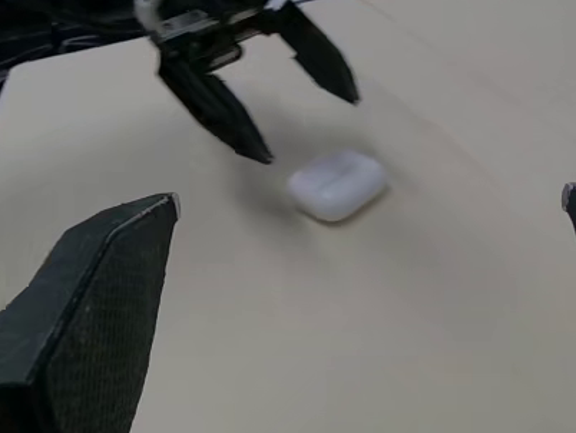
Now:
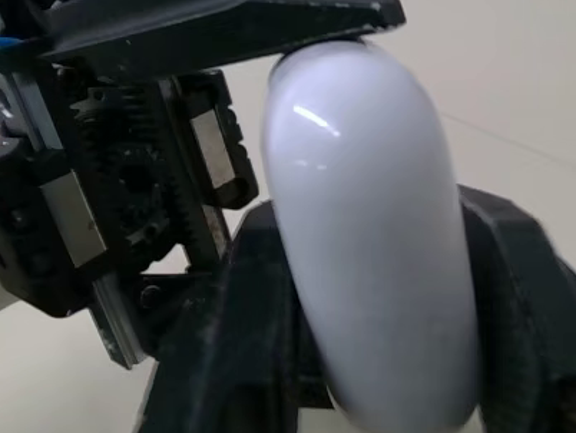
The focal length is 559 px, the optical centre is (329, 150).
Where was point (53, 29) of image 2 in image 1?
moved
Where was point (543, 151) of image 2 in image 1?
out of view
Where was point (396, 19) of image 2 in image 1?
moved
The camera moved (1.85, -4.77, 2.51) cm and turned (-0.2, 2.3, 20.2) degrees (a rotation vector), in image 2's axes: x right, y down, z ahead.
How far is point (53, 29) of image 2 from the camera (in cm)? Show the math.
Match in image 1: it moved, so can't triangulate
Depth ≈ 11.2 cm
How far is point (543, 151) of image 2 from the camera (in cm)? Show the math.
Match in image 1: out of view, so can't triangulate
Depth ≈ 32.3 cm
